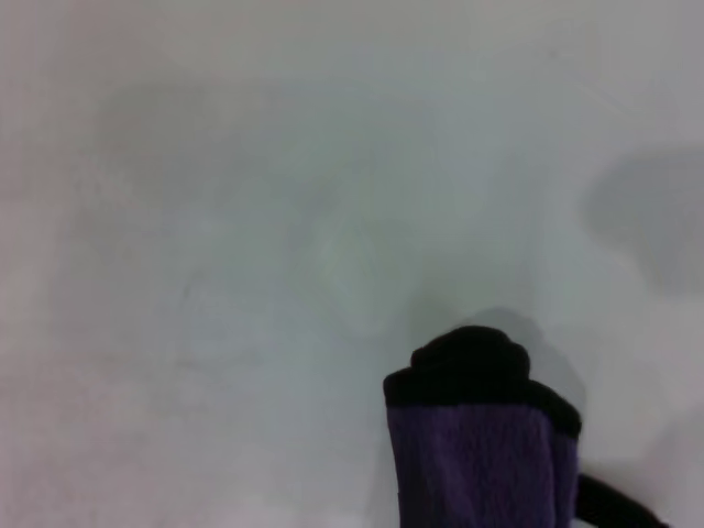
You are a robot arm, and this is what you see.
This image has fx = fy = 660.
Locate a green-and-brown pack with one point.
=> I can't see the green-and-brown pack here.
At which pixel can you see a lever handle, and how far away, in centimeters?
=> This photo doesn't show any lever handle.
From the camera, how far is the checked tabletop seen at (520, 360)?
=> I can't spot any checked tabletop.
Where in the image can you see the bare tabletop?
=> (275, 219)
